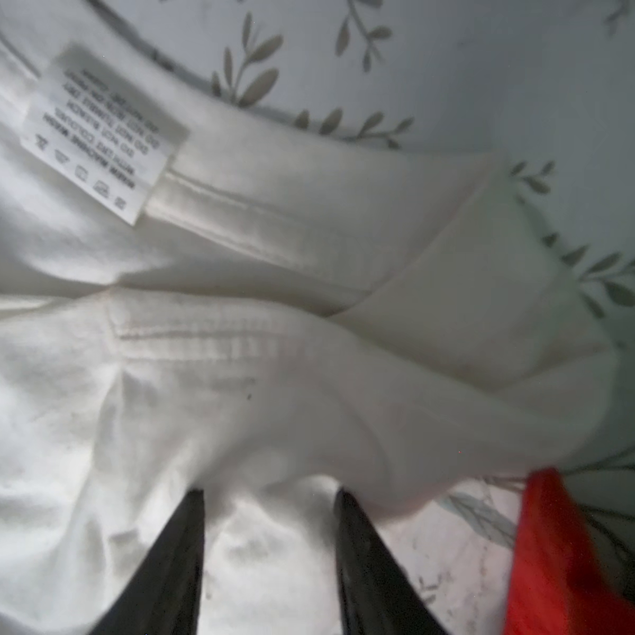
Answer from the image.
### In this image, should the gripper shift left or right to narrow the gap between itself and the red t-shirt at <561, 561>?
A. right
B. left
A. right

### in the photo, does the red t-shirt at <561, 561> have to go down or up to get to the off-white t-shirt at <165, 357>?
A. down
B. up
B. up

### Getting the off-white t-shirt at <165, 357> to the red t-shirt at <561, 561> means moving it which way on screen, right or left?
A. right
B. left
A. right

